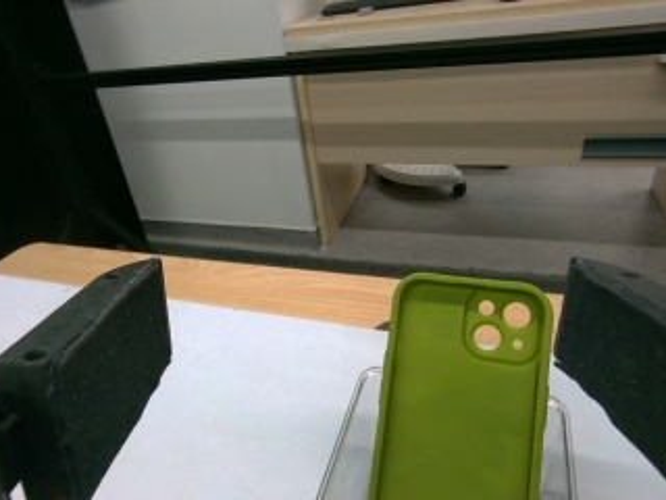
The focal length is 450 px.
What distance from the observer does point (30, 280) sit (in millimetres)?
505

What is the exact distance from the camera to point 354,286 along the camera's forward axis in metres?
0.458

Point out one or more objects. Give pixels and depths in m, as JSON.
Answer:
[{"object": "green phone case", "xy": [460, 401], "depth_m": 0.224}]

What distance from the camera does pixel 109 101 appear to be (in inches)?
62.34

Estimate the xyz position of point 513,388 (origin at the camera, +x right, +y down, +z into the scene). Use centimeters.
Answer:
(8.7, 6.7, 21.9)

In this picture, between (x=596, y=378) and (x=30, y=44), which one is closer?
(x=596, y=378)

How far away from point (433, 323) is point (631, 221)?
5.503 feet

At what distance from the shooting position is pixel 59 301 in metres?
0.461

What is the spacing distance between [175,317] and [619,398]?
39.0 cm

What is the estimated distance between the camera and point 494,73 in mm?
1172

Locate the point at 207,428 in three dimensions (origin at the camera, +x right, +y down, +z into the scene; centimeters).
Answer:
(-8.7, 12.2, 30.8)

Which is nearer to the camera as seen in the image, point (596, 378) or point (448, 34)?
point (596, 378)

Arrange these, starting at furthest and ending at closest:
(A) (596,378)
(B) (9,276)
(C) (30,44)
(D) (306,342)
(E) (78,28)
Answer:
(E) (78,28), (C) (30,44), (B) (9,276), (D) (306,342), (A) (596,378)

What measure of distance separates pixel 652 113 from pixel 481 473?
123.1cm

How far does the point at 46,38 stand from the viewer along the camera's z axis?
1250mm

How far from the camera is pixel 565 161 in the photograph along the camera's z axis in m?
1.249

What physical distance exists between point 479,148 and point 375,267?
0.505m

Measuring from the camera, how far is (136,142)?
64.60 inches
